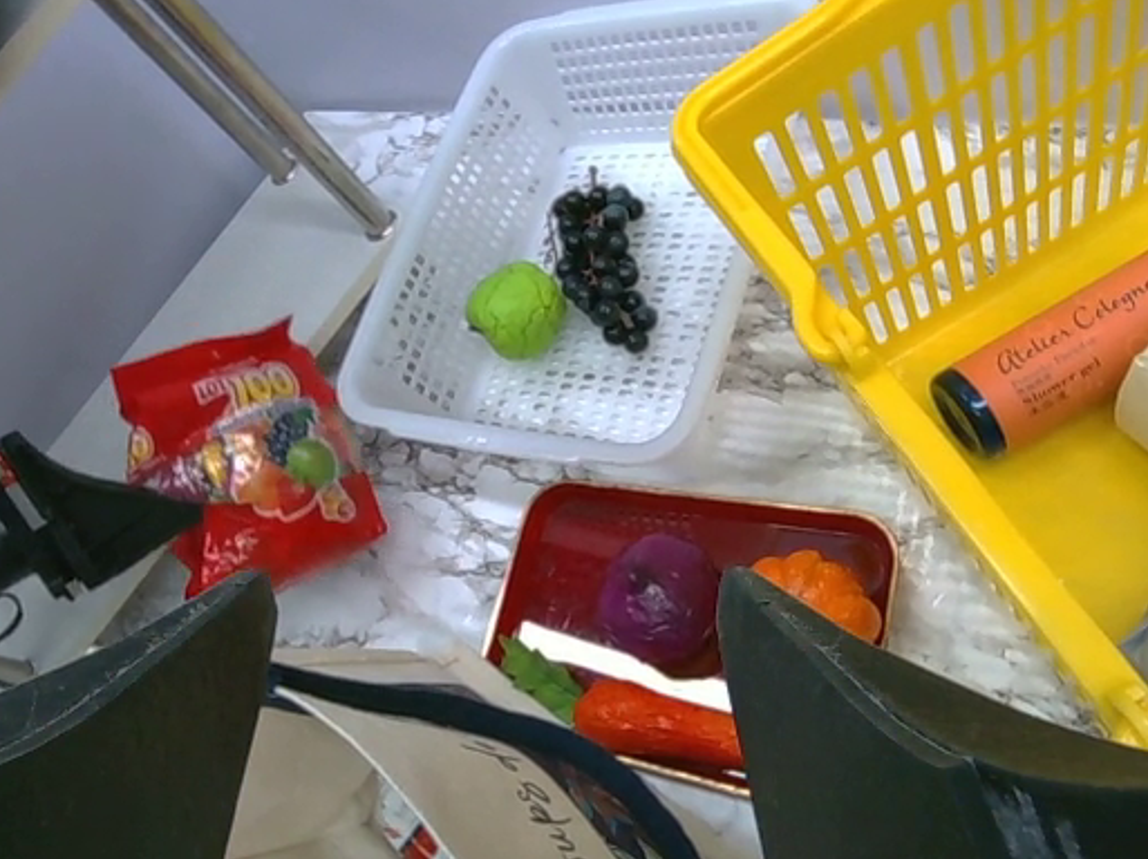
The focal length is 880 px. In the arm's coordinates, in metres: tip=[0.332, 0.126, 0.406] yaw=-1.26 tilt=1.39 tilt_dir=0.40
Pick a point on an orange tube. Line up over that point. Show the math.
Orange tube: pixel (1070, 347)
Spot straight below the gripper: (831, 826)
Offset right in the image ≈ 0.164 m
Offset up in the image ≈ 0.212 m
Image right, in the arm's axes = (cos(yaw), sin(yaw)) = (cos(-1.26), sin(-1.26)) = (0.306, -0.952)
Image up, in the arm's axes = (-sin(yaw), cos(yaw)) = (0.952, 0.306)
Move = offset right × image right + offset up × image up = 0.164 × (0.306, -0.952) + 0.212 × (0.952, 0.306) = (0.252, -0.091) m
New position = tip + move = (0.332, 0.126) + (0.252, -0.091) = (0.584, 0.035) m
Distance to move = √(0.252² + (-0.091)²) = 0.268 m
Already lined up (within 0.02 m)? 0.268 ≥ 0.02, so no
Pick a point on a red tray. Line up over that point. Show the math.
Red tray: pixel (558, 551)
Spot straight below the gripper: (831, 826)
Offset right in the image ≈ -0.148 m
Offset up in the image ≈ 0.183 m
Image right, in the arm's axes = (cos(yaw), sin(yaw)) = (cos(-1.26), sin(-1.26)) = (0.306, -0.952)
Image up, in the arm's axes = (-sin(yaw), cos(yaw)) = (0.952, 0.306)
Move = offset right × image right + offset up × image up = -0.148 × (0.306, -0.952) + 0.183 × (0.952, 0.306) = (0.129, 0.197) m
New position = tip + move = (0.332, 0.126) + (0.129, 0.197) = (0.461, 0.323) m
Distance to move = √(0.129² + 0.197²) = 0.235 m
Already lined up (within 0.02 m)? 0.235 ≥ 0.02, so no
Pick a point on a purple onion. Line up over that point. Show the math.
Purple onion: pixel (659, 598)
Spot straight below the gripper: (831, 826)
Offset right in the image ≈ -0.067 m
Offset up in the image ≈ 0.119 m
Image right, in the arm's axes = (cos(yaw), sin(yaw)) = (cos(-1.26), sin(-1.26)) = (0.306, -0.952)
Image up, in the arm's axes = (-sin(yaw), cos(yaw)) = (0.952, 0.306)
Move = offset right × image right + offset up × image up = -0.067 × (0.306, -0.952) + 0.119 × (0.952, 0.306) = (0.093, 0.100) m
New position = tip + move = (0.332, 0.126) + (0.093, 0.100) = (0.425, 0.226) m
Distance to move = √(0.093² + 0.100²) = 0.137 m
Already lined up (within 0.02 m)? 0.137 ≥ 0.02, so no
